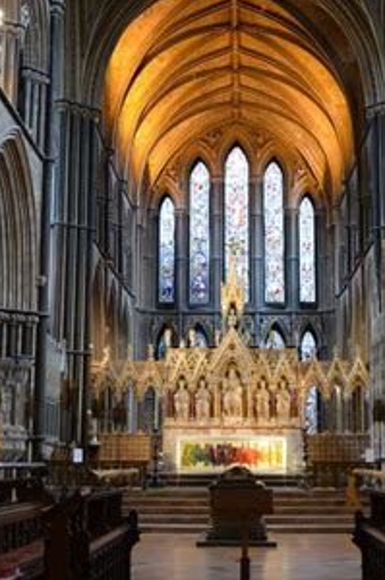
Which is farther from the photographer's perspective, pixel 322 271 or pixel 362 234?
pixel 322 271

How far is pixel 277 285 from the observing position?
50.2 meters

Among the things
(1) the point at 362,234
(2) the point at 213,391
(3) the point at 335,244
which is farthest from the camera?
(3) the point at 335,244

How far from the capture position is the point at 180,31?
3869cm

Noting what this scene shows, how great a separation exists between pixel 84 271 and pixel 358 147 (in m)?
12.2

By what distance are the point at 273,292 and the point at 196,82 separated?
10320 mm

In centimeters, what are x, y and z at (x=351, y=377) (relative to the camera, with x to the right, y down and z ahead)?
(443, 244, 3266)

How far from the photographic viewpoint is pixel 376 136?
3161 centimetres

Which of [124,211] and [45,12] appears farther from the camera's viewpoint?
[124,211]

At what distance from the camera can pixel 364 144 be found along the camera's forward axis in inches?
1441

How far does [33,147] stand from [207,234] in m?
26.5

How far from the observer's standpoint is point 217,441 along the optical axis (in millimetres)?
29306

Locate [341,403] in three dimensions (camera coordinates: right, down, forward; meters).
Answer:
(4.44, 3.35, 34.86)

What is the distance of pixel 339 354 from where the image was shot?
42.4 metres

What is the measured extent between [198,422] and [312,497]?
5830 mm

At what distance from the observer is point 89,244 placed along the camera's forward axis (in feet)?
102

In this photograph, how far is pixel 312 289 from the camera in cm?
5004

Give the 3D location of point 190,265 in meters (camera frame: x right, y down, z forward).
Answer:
(-0.08, -1.06, 50.26)

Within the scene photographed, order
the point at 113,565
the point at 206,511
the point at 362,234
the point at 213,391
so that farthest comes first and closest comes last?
the point at 362,234, the point at 213,391, the point at 206,511, the point at 113,565

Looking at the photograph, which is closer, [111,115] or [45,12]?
[45,12]

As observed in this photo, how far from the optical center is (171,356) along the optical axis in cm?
3021

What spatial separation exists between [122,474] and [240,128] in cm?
2730

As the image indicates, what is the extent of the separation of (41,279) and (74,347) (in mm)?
5412
